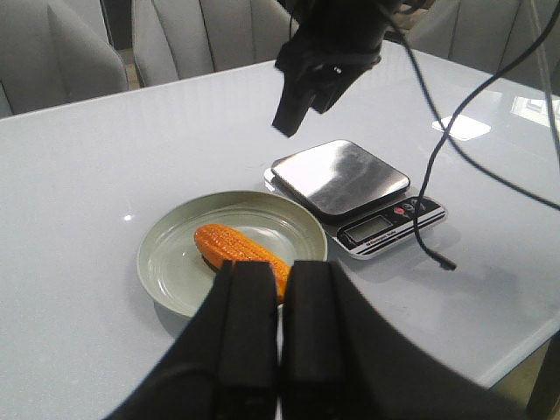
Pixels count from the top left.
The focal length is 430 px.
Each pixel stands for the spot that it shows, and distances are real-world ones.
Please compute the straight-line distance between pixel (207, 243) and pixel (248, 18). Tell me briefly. Best guess: 96.8 centimeters.
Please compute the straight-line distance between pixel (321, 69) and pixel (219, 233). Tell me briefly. Best guess: 20.1 centimeters.
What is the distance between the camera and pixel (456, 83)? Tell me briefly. Roughly 90.3 centimeters from the viewpoint.
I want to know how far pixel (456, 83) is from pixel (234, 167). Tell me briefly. They're about 54.4 centimeters apart.
